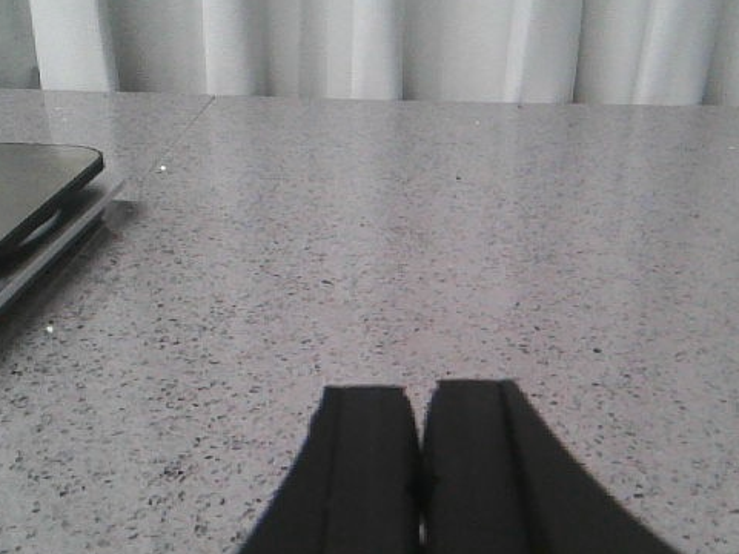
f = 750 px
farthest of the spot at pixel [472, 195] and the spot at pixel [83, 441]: spot at pixel [472, 195]
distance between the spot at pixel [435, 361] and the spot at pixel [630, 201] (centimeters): 22.5
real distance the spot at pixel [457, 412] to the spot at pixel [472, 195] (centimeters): 37.7
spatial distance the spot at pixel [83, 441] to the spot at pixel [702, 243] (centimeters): 32.2
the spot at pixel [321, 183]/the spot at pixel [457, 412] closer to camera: spot at pixel [457, 412]
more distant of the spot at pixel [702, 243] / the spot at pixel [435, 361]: spot at pixel [702, 243]
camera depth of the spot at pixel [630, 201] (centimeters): 46.3
